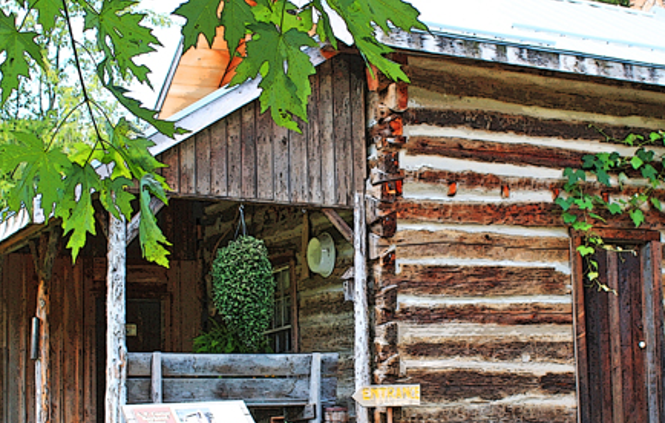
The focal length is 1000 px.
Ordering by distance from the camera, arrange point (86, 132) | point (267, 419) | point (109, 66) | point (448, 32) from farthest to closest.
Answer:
1. point (86, 132)
2. point (267, 419)
3. point (448, 32)
4. point (109, 66)

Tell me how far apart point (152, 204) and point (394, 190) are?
2.11 metres

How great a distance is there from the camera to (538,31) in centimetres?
1025

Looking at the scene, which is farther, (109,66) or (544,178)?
(544,178)

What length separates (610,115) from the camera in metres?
10.1

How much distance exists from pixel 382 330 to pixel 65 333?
4.02 metres

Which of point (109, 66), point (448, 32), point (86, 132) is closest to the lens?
point (109, 66)

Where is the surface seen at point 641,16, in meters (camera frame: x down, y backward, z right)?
(-2.67, -13.49, 4.21)

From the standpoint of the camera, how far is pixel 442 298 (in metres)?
9.00

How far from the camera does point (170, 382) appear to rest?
27.8 ft

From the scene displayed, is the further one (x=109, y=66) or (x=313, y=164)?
(x=313, y=164)

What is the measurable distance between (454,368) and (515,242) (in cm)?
135

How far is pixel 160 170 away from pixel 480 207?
2977mm

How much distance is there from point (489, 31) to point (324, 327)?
11.7ft

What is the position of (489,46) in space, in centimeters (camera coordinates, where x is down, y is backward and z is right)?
(-146, -887, 139)

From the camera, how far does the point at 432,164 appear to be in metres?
9.19

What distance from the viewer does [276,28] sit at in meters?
2.61

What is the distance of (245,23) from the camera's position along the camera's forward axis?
99.2 inches

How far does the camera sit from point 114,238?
8197mm

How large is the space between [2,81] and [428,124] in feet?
21.3

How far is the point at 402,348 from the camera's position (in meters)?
8.77

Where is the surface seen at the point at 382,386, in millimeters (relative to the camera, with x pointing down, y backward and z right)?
(1469, -8381, 417)

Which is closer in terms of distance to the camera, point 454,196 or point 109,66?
point 109,66
